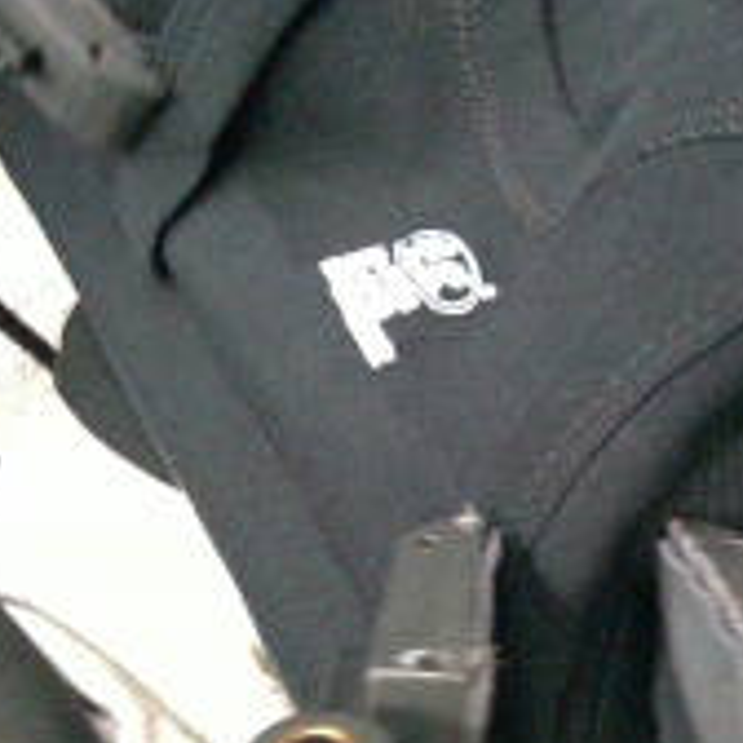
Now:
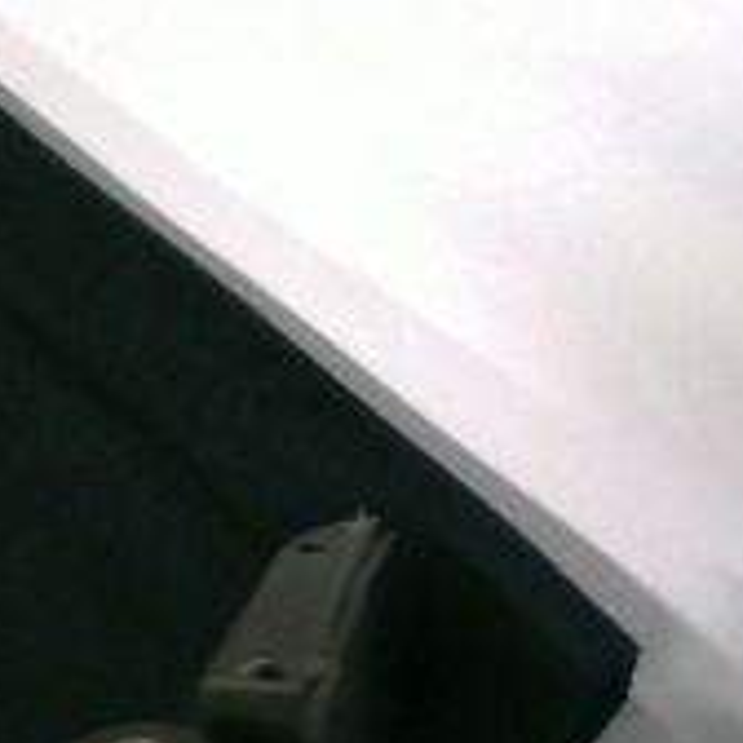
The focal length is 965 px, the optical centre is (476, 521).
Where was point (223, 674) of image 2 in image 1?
on the gripper
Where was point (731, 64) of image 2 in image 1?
out of view
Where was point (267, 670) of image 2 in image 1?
on the gripper
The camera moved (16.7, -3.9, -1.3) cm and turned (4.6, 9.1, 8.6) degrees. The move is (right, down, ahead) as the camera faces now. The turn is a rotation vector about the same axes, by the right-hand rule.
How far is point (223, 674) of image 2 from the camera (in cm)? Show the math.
Match in image 1: it moves with the camera, so can't triangulate
Depth by eye ≈ 7.0 cm
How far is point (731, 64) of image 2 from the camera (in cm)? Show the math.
Match in image 1: out of view, so can't triangulate
Depth by eye ≈ 13.9 cm
